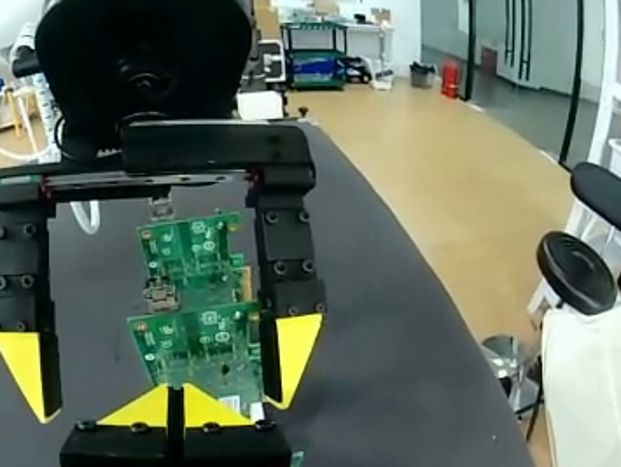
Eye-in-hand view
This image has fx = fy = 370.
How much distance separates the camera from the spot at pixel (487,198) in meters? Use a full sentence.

From the lens, the spot at pixel (487,198) is about 2.13 metres away.

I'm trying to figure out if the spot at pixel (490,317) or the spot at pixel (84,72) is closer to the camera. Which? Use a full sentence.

Between the spot at pixel (490,317) and the spot at pixel (84,72), the one that comes first in depth is the spot at pixel (84,72).

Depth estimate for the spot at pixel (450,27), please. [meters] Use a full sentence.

From the lens, the spot at pixel (450,27) is about 3.75 metres away.

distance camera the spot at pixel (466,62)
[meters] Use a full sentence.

The estimated depth of the spot at pixel (466,62) from the camera is 3.77 metres.

